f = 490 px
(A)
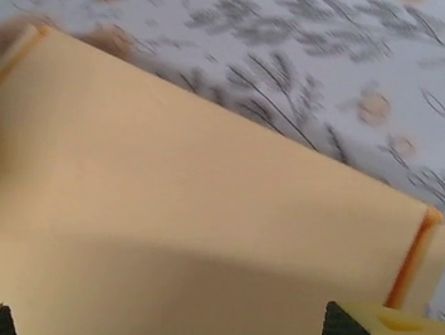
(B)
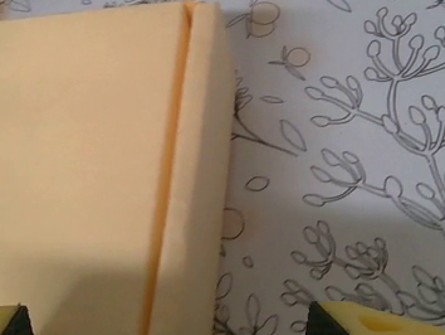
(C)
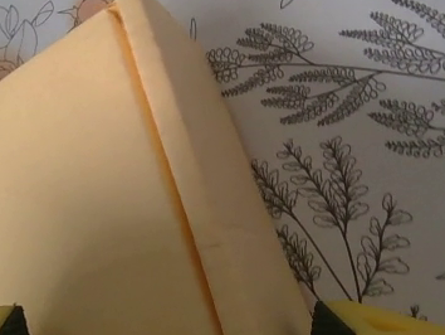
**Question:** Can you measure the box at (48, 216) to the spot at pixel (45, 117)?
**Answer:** 21 millimeters

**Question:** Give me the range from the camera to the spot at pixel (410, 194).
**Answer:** 114 millimeters

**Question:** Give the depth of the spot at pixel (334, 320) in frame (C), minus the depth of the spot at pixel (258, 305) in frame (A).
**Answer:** -47 millimeters

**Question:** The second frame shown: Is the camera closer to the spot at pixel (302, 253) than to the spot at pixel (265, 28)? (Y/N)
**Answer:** Y

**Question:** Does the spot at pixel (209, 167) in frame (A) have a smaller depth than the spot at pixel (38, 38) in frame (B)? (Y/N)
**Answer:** N

